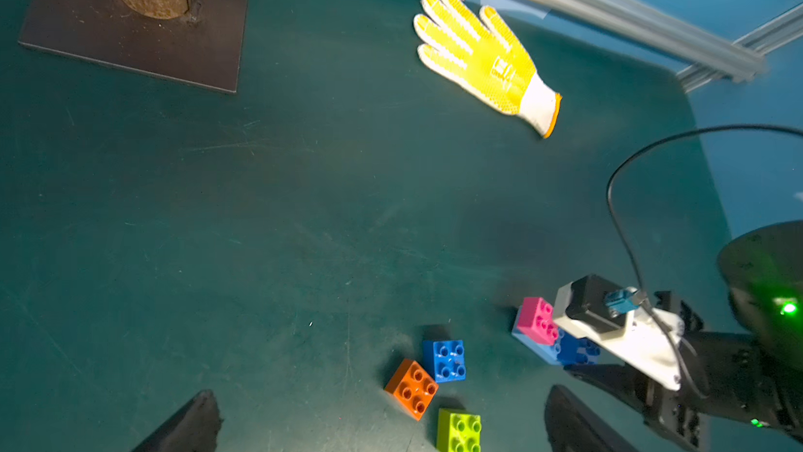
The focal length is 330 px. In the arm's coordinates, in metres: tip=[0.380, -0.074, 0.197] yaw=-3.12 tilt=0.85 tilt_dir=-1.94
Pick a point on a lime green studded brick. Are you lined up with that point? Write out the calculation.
Lime green studded brick: pixel (461, 426)
Going straight down, the gripper lands at: (290, 336)
Offset right in the picture ≈ 0.143 m
Offset up in the picture ≈ -0.070 m
Picture right, in the arm's axes = (cos(yaw), sin(yaw)) = (cos(-3.12), sin(-3.12)) = (-1.000, -0.022)
Picture up, in the arm's axes = (-sin(yaw), cos(yaw)) = (0.022, -1.000)
Move = offset right · picture right + offset up · picture up = 0.143 · (-1.000, -0.022) + (-0.070) · (0.022, -1.000) = (-0.145, 0.067) m
Target = tip + move = (0.380, -0.074) + (-0.145, 0.067) = (0.235, -0.007) m
Length of the move = √((-0.145)² + 0.067²) = 0.160 m
Lined up (within 0.02 m)? 0.160 ≥ 0.02, so no
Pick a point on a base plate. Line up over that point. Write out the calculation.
Base plate: pixel (78, 23)
Going straight down, the gripper lands at: (290, 336)
Offset right in the picture ≈ -0.176 m
Offset up in the picture ≈ 0.218 m
Picture right, in the arm's axes = (cos(yaw), sin(yaw)) = (cos(-3.12), sin(-3.12)) = (-1.000, -0.022)
Picture up, in the arm's axes = (-sin(yaw), cos(yaw)) = (0.022, -1.000)
Move = offset right · picture right + offset up · picture up = -0.176 · (-1.000, -0.022) + 0.218 · (0.022, -1.000) = (0.181, -0.214) m
Target = tip + move = (0.380, -0.074) + (0.181, -0.214) = (0.561, -0.288) m
Length of the move = √(0.181² + (-0.214)²) = 0.280 m
Lined up before moving (within 0.02 m)? 0.280 ≥ 0.02, so no
